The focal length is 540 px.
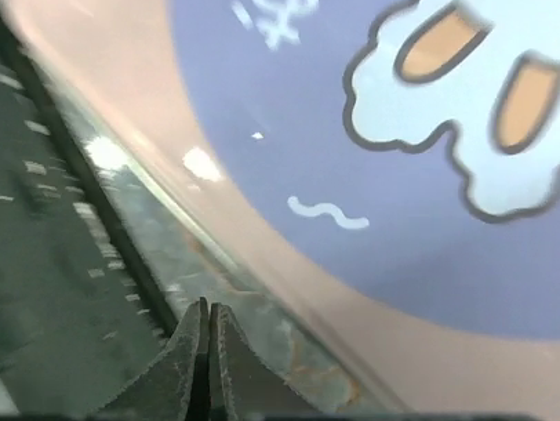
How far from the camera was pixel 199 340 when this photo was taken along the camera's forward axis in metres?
0.113

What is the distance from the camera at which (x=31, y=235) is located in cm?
18.0

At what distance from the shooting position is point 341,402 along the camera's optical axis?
182 millimetres

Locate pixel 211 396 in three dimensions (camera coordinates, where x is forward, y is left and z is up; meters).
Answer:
(0.086, 0.011, -0.031)

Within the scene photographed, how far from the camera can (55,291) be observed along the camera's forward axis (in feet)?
0.590

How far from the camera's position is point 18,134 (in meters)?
0.180

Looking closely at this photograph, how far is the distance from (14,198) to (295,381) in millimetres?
117

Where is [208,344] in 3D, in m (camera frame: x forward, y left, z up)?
(0.111, 0.015, -0.028)

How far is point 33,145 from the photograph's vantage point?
181 millimetres

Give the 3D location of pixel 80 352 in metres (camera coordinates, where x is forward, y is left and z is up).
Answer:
(0.180, 0.070, -0.050)

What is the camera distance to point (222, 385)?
0.089 metres

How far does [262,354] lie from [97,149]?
0.091 metres

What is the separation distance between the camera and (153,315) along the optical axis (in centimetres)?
18.2

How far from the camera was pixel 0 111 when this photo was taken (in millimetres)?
180
